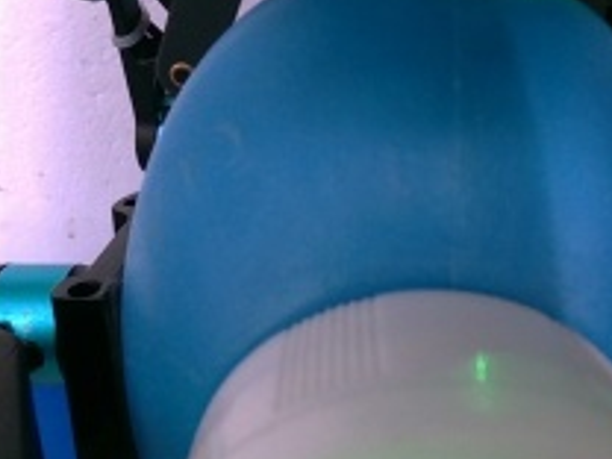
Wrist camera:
What distance is there between the surface at [610, 186] and the surface at [569, 348] in m? A rough figure will do.
~0.02 m.
What distance is there between the surface at [257, 151] and the surface at [92, 201] in m? A rough figure will do.
~0.24 m.
What distance is there between the surface at [539, 210] and the surface at [369, 307] in m? A rough figure will do.
~0.02 m.
What's the depth to the surface at [539, 210] in m? A rough figure will do.
~0.07 m.
For the surface at [569, 348] and the surface at [92, 201], which is farther from the camera?
The surface at [92, 201].
In this picture, how far from the camera is the surface at [257, 151] in m? A rough figure will do.
~0.08 m.
Need depth of the surface at [610, 186] from the camera. [m] A rough figure will do.
~0.08 m.
